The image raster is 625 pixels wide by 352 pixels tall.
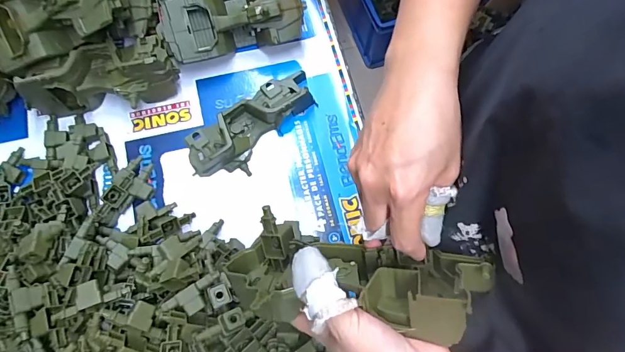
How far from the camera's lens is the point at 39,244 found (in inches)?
15.10

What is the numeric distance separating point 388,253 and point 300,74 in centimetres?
31.5

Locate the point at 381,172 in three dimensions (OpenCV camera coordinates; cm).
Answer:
(4.1, -0.2, 22.9)

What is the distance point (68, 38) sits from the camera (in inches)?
18.40

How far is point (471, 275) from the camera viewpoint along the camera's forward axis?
0.25 metres

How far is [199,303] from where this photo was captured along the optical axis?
14.77 inches

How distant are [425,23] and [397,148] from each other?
80 mm

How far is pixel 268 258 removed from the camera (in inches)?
12.90

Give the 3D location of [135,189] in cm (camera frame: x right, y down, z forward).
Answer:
(-21.0, 1.6, 46.3)

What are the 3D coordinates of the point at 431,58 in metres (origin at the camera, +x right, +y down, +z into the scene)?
(0.070, -0.070, 0.232)

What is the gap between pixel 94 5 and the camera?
41.1 centimetres

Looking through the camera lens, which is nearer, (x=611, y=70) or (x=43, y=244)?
(x=611, y=70)

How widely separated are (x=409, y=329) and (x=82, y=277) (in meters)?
0.33

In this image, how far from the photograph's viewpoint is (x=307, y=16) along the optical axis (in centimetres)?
55.2

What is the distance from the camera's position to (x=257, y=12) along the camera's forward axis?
48.0 cm

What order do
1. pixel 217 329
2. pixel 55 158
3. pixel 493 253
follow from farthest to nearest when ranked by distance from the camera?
pixel 55 158
pixel 217 329
pixel 493 253

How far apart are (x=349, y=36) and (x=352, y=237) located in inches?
42.02

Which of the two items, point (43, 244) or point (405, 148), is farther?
point (43, 244)

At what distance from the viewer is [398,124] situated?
9.07 inches

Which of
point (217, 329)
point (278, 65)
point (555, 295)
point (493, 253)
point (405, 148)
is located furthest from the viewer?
point (278, 65)

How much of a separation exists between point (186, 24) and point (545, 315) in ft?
1.56

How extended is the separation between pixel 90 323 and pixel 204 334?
105 millimetres

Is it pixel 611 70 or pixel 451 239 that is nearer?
pixel 611 70
